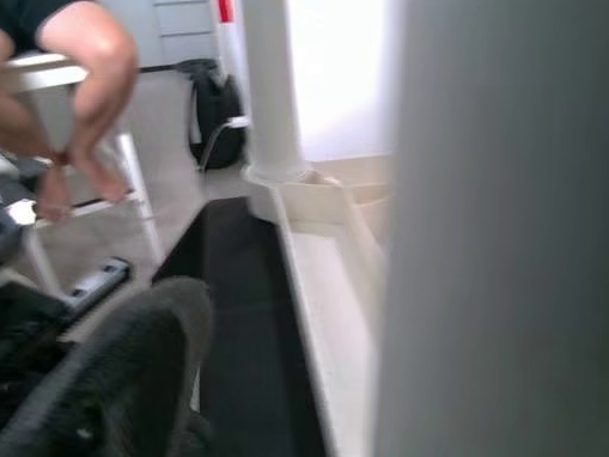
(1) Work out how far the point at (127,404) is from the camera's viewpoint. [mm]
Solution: Its depth is about 68mm.
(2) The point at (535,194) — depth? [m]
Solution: Roughly 0.064m.
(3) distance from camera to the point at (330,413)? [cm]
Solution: Its depth is about 23.3cm.
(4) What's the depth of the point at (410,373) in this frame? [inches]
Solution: Looks like 3.4in.
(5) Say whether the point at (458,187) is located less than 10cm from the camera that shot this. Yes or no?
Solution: Yes
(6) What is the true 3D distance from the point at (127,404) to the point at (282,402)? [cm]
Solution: I'd say 19.5cm.
